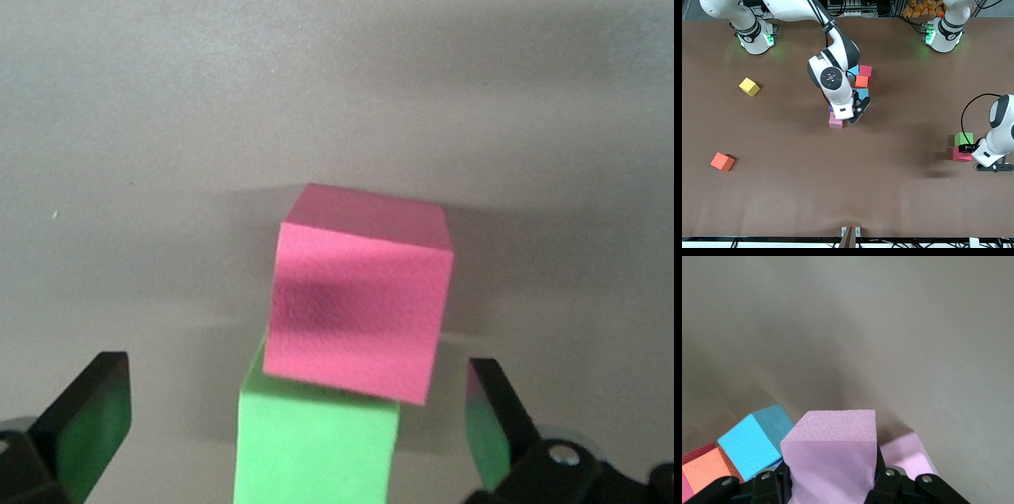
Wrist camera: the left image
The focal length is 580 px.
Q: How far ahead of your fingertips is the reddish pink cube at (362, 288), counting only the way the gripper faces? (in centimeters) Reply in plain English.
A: 3.7 centimetres ahead.
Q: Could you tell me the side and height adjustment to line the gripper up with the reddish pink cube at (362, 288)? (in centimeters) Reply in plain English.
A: It needs 2.0 centimetres right and 1.8 centimetres up.
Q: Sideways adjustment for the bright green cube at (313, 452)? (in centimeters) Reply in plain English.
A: From here, 0.2 centimetres right.
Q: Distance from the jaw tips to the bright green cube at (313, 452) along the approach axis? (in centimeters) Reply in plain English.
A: 4.8 centimetres or so.
